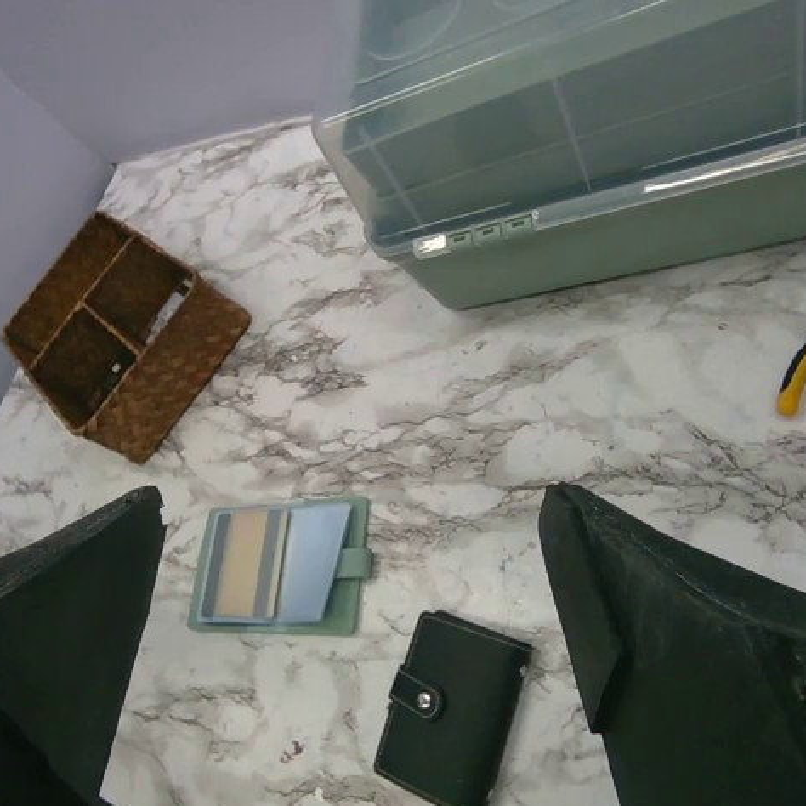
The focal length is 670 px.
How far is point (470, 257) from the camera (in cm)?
47.1
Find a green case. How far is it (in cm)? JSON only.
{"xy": [354, 565], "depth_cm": 49.1}
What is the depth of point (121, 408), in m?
0.62
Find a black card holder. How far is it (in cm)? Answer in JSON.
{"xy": [456, 687], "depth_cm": 41.0}
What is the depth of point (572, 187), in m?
0.41
